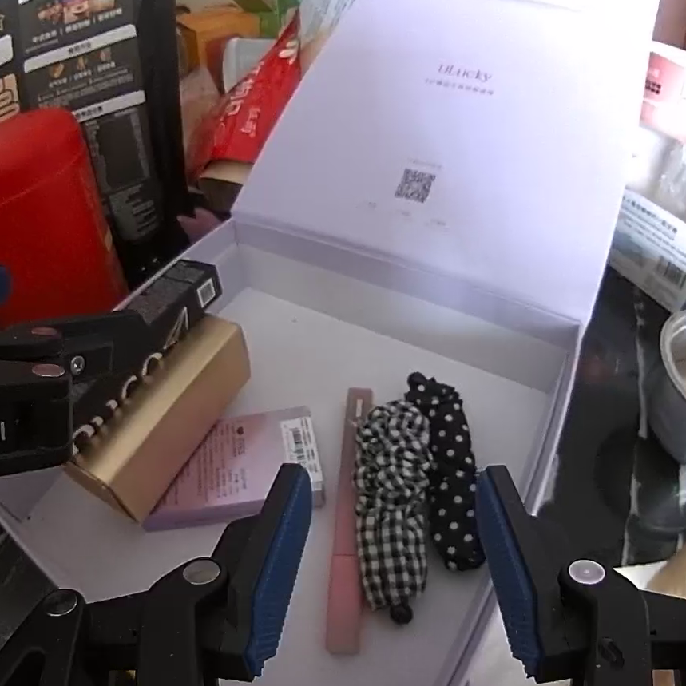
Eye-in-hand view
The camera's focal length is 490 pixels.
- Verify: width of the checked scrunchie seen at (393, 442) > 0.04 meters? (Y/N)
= N
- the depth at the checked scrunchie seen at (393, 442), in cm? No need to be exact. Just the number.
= 20
